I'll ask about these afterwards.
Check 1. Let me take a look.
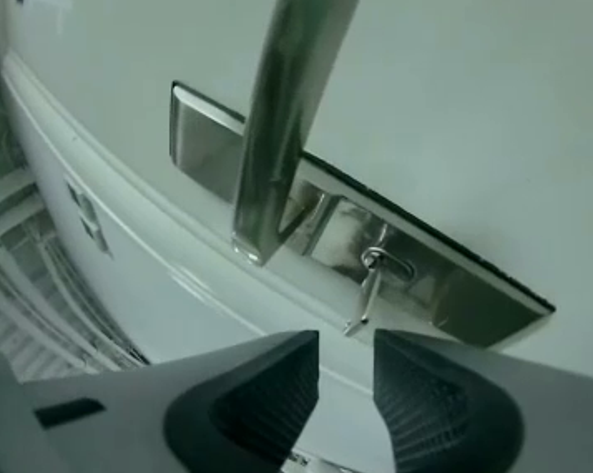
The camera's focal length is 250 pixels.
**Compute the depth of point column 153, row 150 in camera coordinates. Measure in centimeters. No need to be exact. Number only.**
26

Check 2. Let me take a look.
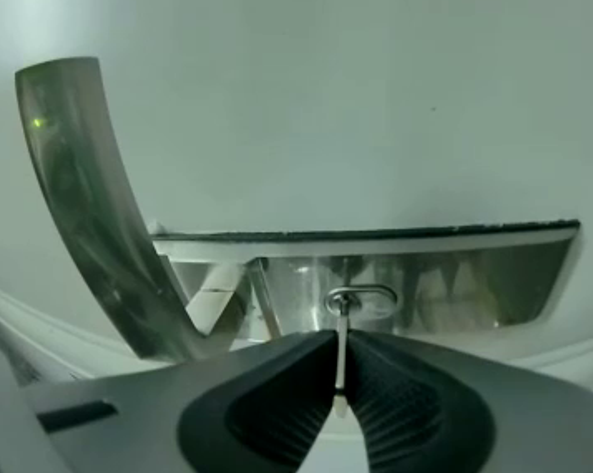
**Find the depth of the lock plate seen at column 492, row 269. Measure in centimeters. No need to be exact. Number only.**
13

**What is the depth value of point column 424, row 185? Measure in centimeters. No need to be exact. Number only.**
12

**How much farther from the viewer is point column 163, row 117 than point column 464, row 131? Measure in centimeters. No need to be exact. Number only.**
3

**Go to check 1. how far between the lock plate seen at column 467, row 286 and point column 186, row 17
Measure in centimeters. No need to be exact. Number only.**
30

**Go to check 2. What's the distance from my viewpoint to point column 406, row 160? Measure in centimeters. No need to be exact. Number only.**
11

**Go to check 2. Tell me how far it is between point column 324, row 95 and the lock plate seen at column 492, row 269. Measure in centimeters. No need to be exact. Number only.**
14

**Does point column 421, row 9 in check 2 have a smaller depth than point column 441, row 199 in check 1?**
Yes

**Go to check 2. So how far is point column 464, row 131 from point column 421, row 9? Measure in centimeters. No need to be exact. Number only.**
6

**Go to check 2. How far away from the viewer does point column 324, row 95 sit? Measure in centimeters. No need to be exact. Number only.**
11

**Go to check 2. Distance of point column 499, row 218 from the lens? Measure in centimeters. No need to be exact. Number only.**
12

